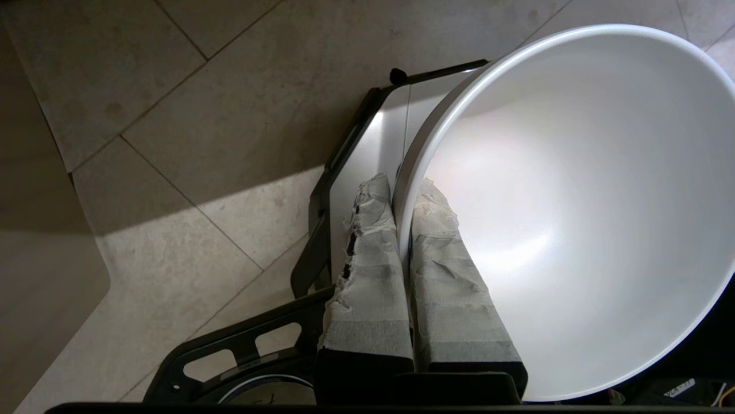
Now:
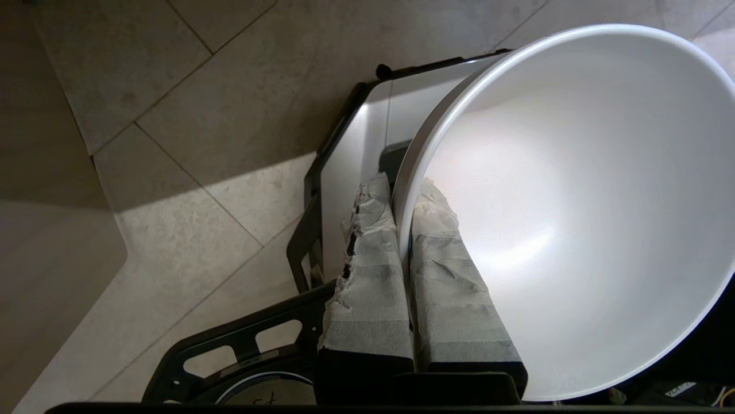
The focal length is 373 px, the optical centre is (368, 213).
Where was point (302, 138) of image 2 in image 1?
[306, 151]
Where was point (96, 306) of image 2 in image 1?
[76, 340]
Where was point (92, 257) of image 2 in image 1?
[67, 289]
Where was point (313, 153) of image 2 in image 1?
[320, 167]
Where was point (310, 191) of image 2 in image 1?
[318, 211]
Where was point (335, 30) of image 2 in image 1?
[341, 34]
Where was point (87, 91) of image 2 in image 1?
[66, 101]
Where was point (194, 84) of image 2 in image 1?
[187, 93]
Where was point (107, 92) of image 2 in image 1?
[89, 102]
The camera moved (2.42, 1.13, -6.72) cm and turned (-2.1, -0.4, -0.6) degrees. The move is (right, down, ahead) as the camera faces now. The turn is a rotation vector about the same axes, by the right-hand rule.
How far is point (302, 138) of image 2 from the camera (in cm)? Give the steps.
In image 1: (306, 151)
Lens distortion: small
With the camera's turn undone = (306, 151) rotated by (2.1, 0.4, 0.6) degrees = (309, 136)
Shift in x = 309 − 302 = 7 px, too small to triangulate
Depth ≈ 74.1 cm
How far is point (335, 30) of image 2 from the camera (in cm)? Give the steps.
In image 1: (341, 34)
Lens distortion: small
With the camera's turn undone = (341, 34) rotated by (2.1, 0.4, 0.6) degrees = (345, 17)
Shift in y = 17 − 30 = -13 px
Pixels from centre = 17 − 213 = -196 px
Depth = (focal length × move down − pixels from centre × move ahead) / shift = (373 × 1.13 − (-196) × (-6.72)) / (-13) = (421.49 − 1317.12) / (-13) = -895.63 / (-13) = 68.9 cm
